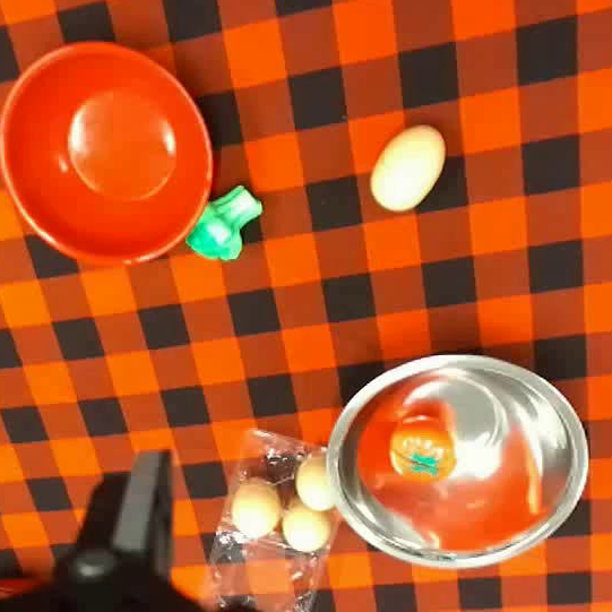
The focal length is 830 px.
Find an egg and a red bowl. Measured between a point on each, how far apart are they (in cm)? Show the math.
Egg: pixel (413, 155), depth: about 58.6 cm
Red bowl: pixel (106, 161), depth: about 66.2 cm
Gap across the image: about 22.9 cm
Depth gap = 66.2 - 58.6 = 7.6 cm
Total distance = sqrt(gap across the image^2 + depth gap^2) = sqrt(22.9^2 + 7.6^2) = 24.1 cm
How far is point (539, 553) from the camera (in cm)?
76.5
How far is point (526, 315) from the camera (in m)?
0.663
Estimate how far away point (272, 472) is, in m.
0.752
